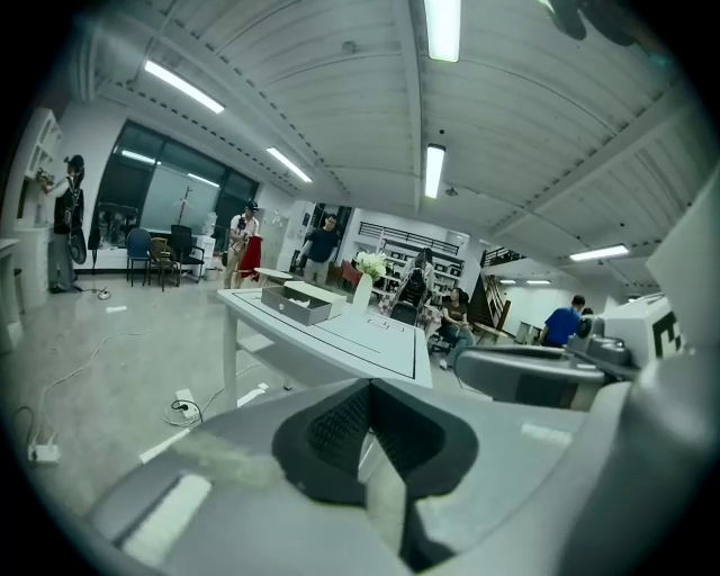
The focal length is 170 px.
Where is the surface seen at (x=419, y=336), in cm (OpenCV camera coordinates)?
(25.2, 20.5, 73.1)

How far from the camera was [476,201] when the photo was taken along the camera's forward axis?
7.916ft

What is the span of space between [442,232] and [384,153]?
2381mm

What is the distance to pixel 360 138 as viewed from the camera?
1926 millimetres

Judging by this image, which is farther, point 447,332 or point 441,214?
point 441,214

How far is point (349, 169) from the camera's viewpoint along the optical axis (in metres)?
2.823

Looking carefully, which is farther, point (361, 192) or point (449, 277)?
point (361, 192)

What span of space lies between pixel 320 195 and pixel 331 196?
0.357 meters

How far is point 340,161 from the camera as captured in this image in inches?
103.45

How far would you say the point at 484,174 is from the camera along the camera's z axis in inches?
67.39

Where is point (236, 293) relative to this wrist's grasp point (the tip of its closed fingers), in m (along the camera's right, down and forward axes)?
(-0.506, -0.048, 0.469)

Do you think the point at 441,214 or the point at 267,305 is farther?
the point at 441,214

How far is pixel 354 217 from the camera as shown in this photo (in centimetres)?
415.6

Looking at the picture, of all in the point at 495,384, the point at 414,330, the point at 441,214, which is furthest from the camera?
the point at 441,214

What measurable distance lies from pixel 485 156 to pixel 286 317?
100.47 inches

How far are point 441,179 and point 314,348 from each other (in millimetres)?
2929

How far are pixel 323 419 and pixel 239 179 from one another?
16.517 ft

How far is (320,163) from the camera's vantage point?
274.0cm

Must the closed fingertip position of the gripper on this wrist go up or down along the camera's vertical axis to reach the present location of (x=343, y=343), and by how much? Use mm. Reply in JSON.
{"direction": "down", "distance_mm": 96}

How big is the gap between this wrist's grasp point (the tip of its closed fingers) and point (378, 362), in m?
0.338

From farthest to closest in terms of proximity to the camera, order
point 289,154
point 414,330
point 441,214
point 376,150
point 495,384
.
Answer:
point 441,214 > point 289,154 > point 376,150 > point 414,330 > point 495,384

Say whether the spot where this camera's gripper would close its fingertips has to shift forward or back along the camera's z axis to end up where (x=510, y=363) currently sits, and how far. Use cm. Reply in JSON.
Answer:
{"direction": "back", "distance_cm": 2.6}

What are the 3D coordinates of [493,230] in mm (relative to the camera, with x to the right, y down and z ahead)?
(2766, -1314, 2971)

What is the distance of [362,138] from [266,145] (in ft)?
6.434

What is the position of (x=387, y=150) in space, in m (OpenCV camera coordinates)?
(0.354, -2.059, 2.028)

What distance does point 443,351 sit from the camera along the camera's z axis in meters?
2.564

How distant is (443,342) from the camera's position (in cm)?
266.0
